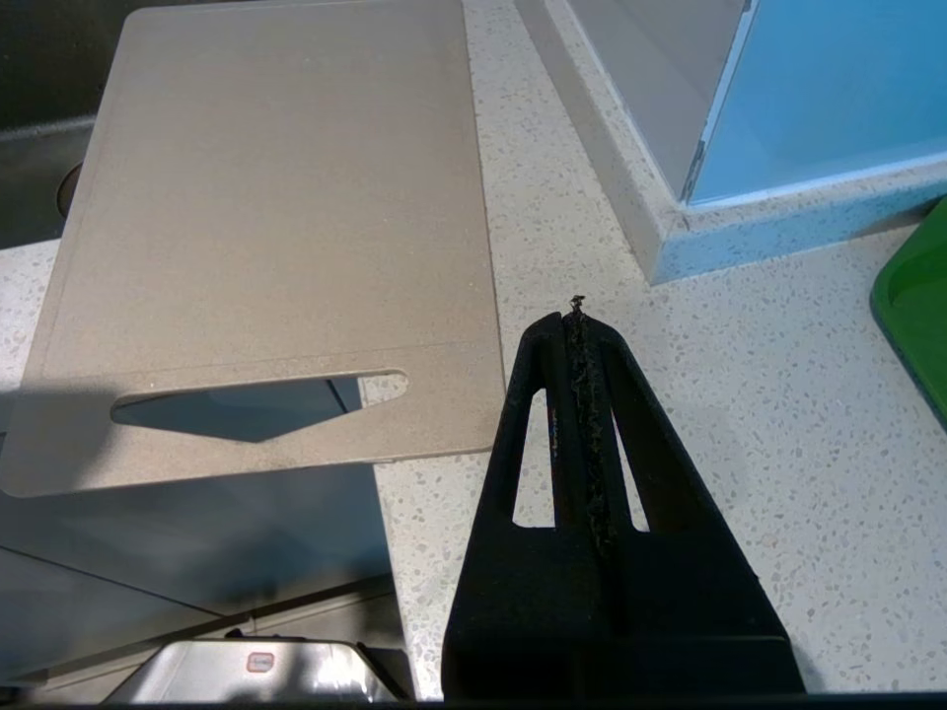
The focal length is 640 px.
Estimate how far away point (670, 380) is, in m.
0.340
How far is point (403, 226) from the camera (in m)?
0.385
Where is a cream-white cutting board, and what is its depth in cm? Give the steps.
Position in the image: (271, 228)
Opposite edges: (57, 256), (485, 214)
Span in pixels = √((485 - 57)² + (256 - 214)²) = 430 px
True span ≈ 25.5 cm
Depth = focal length × true span / span in pixels = 640 × 25.5 / 430 = 38.0 cm
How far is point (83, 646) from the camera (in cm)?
93.7
